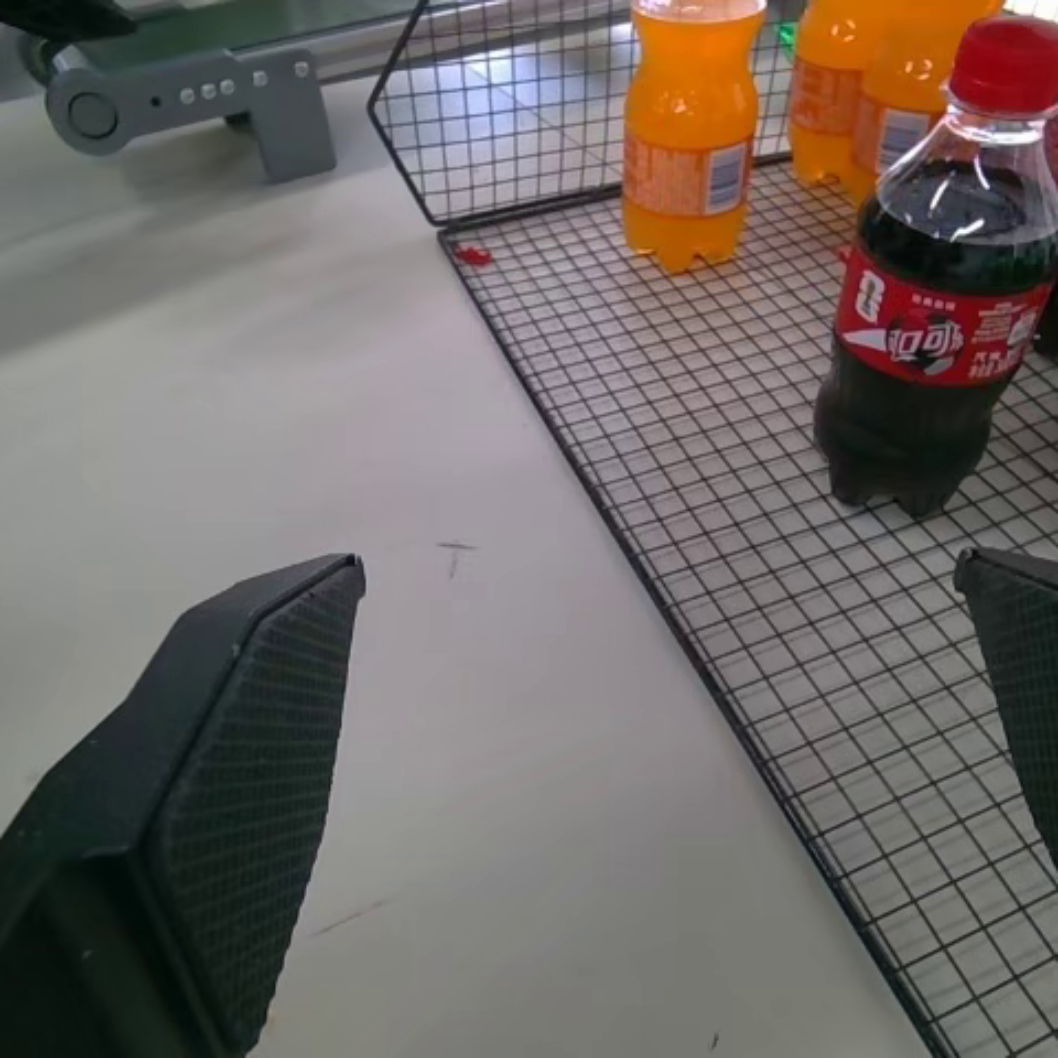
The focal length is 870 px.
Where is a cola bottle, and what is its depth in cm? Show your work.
Pixel: (953, 263)
Opposite edges: (856, 237), (1047, 289)
Size in pixels = sqrt((1047 - 856)^2 + (289 - 237)^2) = 198 px
True size: about 5.7 cm
Depth = focal length * true size / size in pixels = 870 * 5.7 / 198 = 25.0 cm
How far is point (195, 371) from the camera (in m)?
0.391
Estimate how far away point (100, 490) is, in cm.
33.9
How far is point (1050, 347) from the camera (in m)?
0.376
